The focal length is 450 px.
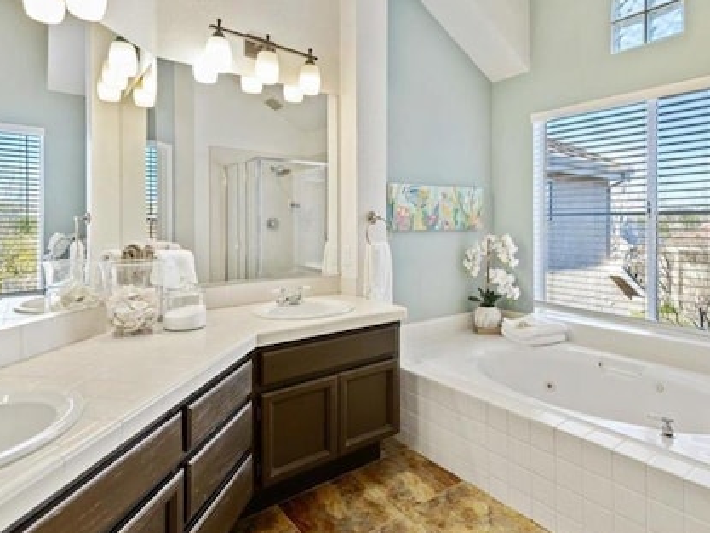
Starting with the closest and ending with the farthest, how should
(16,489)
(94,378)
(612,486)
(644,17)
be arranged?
1. (16,489)
2. (94,378)
3. (612,486)
4. (644,17)

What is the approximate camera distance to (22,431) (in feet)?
3.82

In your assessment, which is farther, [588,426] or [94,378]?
[588,426]

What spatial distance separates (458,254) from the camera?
3497 mm

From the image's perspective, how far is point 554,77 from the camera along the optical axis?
3.15m

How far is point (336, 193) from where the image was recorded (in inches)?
112

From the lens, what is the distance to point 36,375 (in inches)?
54.5

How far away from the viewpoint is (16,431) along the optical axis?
117 centimetres

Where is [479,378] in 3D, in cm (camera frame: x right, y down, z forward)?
(69, 62, 254)

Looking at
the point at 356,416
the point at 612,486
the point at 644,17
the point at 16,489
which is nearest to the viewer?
the point at 16,489

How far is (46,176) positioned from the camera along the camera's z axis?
1.55 m

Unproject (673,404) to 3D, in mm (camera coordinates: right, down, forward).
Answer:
(1746, 748, 2481)

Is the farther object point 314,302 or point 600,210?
point 600,210

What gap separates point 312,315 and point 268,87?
136 cm

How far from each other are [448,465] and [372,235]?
1.36 metres

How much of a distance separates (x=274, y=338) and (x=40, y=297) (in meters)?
0.84

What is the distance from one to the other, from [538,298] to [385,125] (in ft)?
5.68

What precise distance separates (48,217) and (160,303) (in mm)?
579

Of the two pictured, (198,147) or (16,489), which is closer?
(16,489)

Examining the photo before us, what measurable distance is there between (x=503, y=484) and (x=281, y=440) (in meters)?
1.03

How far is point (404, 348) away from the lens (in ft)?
10.1

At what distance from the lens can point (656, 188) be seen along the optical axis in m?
2.72

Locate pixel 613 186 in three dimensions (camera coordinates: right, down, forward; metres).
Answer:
(1.72, -0.54, 2.94)
